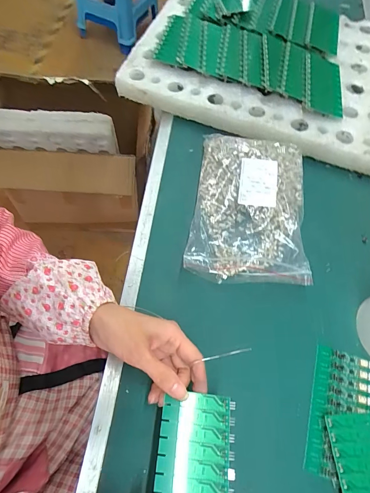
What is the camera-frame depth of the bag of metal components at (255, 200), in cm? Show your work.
Edge pixels: (247, 138), (247, 282)
Physical span parallel to the image plane ≈ 20.4 cm
Apparent span = 282 − 138 = 144 px
Focal length ≈ 310 px
Depth = focal length × physical span ÷ apparent span = 310 × 20.4 ÷ 144 = 43.9 cm
